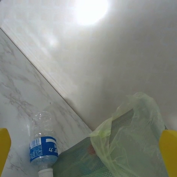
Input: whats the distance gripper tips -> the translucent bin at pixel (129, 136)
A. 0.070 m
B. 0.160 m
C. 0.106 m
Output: B. 0.160 m
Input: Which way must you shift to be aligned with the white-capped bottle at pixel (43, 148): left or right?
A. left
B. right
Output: A. left
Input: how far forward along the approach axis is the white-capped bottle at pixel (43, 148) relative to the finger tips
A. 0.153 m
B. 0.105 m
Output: A. 0.153 m
